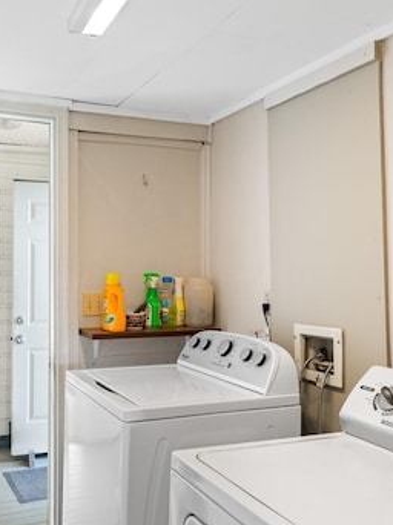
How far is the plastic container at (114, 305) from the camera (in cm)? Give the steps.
Edges: (115, 272), (113, 331)
Actual span ≈ 29.2 cm
Apparent span = √((115 - 113)² + (331 - 272)²) = 59 px
Focal length ≈ 540 px
Depth = focal length × actual span / apparent span = 540 × 29.2 / 59 = 267.3 cm
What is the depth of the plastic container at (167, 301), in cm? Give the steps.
Edges: (166, 275), (167, 326)
Actual span ≈ 26.6 cm
Apparent span = √((167 - 166)² + (326 - 275)²) = 51 px
Depth = focal length × actual span / apparent span = 540 × 26.6 / 51 = 281.6 cm
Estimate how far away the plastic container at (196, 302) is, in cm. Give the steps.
Edges: (198, 277), (198, 327)
Actual span ≈ 26.4 cm
Apparent span = 327 - 277 = 50 px
Depth = focal length × actual span / apparent span = 540 × 26.4 / 50 = 285.1 cm
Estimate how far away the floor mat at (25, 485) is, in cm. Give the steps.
Edges: (2, 474), (48, 474)
Actual span ≈ 30.0 cm
Apparent span = 48 - 2 = 46 px
Depth = focal length × actual span / apparent span = 540 × 30.0 / 46 = 352.2 cm
